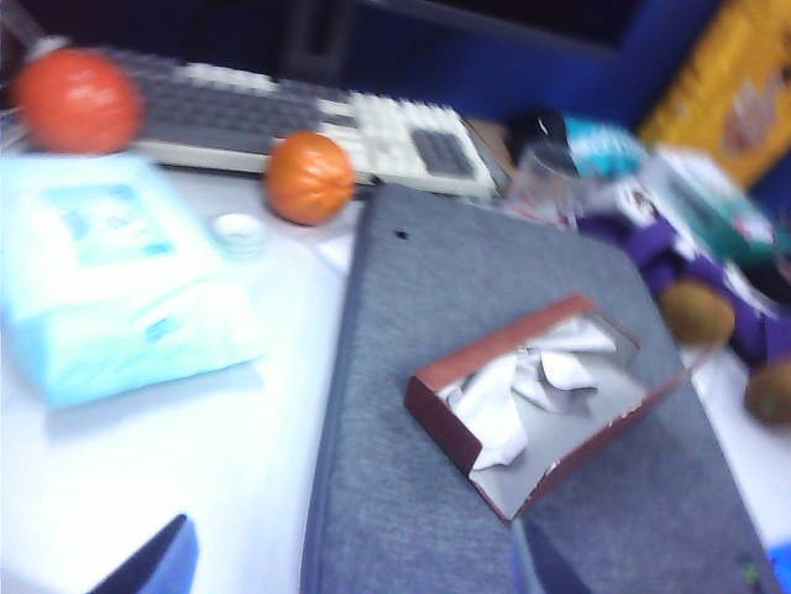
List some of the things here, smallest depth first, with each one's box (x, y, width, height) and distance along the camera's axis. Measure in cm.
- light blue tissue pack: [0, 155, 263, 251]; 31.7 cm
- gray fabric laptop sleeve: [302, 186, 477, 408]; 33.3 cm
- open brown cardboard box: [405, 295, 262, 226]; 34.7 cm
- crumpled white paper: [438, 317, 177, 153]; 37.0 cm
- white bottle cap: [210, 213, 56, 46]; 43.1 cm
- orange fruit: [266, 131, 89, 94]; 45.8 cm
- computer keyboard: [98, 48, 398, 150]; 50.4 cm
- clear plastic cup: [504, 142, 93, 87]; 56.5 cm
- yellow package: [640, 0, 151, 187]; 75.8 cm

